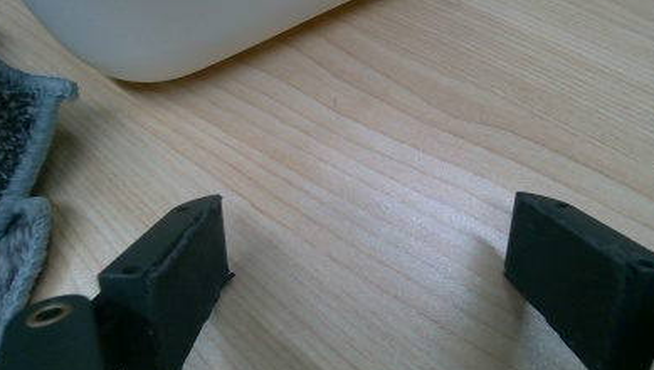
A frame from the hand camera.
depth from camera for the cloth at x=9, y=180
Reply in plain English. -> About 118mm.
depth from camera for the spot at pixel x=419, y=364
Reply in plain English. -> About 97mm.
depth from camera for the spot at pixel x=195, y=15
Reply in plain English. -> About 124mm.
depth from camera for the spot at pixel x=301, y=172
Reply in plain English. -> About 122mm.
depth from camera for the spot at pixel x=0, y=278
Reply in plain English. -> About 110mm.
